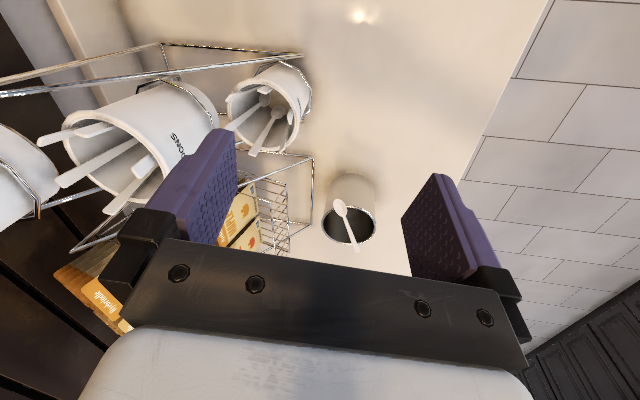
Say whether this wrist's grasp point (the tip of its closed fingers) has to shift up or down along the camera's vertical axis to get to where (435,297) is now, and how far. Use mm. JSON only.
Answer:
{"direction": "down", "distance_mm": 36}

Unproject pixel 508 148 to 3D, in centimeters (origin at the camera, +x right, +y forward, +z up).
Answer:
(103.2, 137.2, 28.2)

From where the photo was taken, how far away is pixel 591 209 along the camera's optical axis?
5.043 feet

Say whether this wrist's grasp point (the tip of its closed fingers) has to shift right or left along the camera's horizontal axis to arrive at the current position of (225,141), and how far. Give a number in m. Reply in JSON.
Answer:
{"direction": "left", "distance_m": 0.045}

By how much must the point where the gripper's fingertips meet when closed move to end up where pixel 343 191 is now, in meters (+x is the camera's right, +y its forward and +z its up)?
(0.041, 0.361, 0.007)

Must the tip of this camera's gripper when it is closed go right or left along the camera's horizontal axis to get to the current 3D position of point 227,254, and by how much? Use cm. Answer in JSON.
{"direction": "left", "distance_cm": 2.8}

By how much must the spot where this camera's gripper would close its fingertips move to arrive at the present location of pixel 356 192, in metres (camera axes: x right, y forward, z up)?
(0.066, 0.356, 0.005)

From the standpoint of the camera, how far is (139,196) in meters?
0.27

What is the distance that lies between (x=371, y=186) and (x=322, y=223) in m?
0.14

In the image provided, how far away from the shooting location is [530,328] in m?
2.45

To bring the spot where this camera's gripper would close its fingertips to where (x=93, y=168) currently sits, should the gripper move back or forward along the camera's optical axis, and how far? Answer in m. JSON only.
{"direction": "forward", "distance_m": 0.124}

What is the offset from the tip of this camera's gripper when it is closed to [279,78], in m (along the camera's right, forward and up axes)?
(-0.060, 0.209, 0.155)

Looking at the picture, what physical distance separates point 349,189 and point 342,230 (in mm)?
101

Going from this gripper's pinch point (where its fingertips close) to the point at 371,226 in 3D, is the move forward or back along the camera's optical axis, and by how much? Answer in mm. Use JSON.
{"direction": "forward", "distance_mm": 376}

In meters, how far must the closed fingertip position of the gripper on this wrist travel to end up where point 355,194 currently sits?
0.36

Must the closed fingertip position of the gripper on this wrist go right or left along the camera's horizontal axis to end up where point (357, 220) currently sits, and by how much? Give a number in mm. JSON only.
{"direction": "right", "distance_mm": 80}

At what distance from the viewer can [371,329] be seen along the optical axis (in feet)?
0.19

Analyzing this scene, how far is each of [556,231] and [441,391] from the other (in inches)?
88.82

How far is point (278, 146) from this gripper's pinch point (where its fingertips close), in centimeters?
25.2

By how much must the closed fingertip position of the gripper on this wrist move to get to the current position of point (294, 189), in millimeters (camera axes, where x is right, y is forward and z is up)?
(-65, 457, 15)
